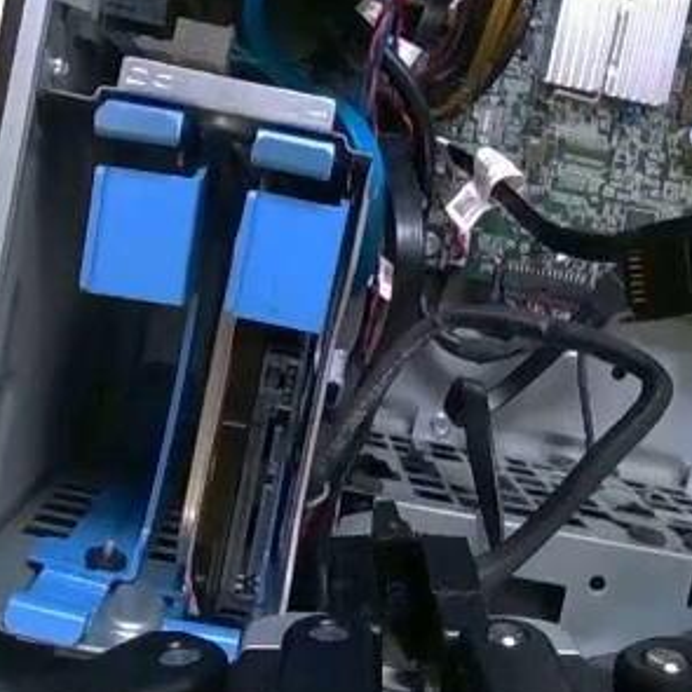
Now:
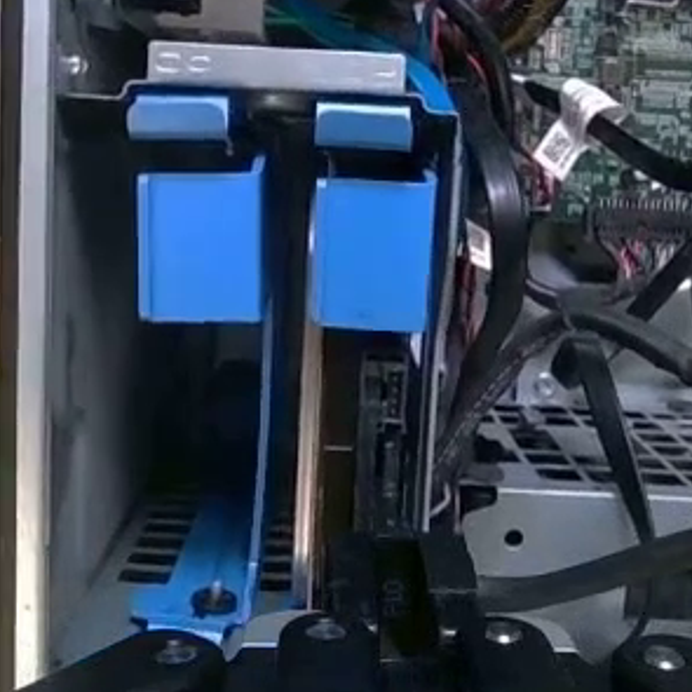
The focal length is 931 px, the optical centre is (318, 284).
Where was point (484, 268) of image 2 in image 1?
[387, 299]
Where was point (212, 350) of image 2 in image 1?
[139, 350]
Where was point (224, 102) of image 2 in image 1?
[179, 116]
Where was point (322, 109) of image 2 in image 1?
[261, 134]
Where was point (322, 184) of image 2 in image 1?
[252, 195]
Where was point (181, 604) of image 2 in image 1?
[76, 556]
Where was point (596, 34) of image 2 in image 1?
[525, 116]
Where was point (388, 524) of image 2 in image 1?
[269, 500]
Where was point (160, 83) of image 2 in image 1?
[128, 92]
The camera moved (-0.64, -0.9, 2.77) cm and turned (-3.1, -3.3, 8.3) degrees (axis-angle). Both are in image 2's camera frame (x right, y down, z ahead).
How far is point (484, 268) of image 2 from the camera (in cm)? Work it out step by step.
Same point in image 1: (387, 299)
Lens distortion: small
With the camera's turn undone = (387, 299) rotated by (3.1, 3.3, -8.3) degrees = (439, 235)
Parallax in x = 439 - 484 = -45 px
Pixels from centre = 439 - 318 = 121 px
Depth = (focal length * move right - pixels from centre * move ahead) / parallax = (931 * (-0.64) - 121 * 2.77) / (-45) = (-595.84 - 335.17) / (-45) = -931.01 / (-45) = 20.7 cm
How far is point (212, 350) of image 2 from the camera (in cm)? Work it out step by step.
Same point in image 1: (139, 350)
Lens distortion: small
With the camera's turn undone = (139, 350) rotated by (3.1, 3.3, -8.3) degrees = (202, 320)
Parallax in y = 320 - 350 = -30 px
Pixels from centre = 320 - 284 = 36 px
Depth = (focal length * move down - pixels from centre * move ahead) / parallax = (931 * (-0.9) - 36 * 2.77) / (-30) = (-837.9 - 99.72) / (-30) = -937.62 / (-30) = 31.3 cm
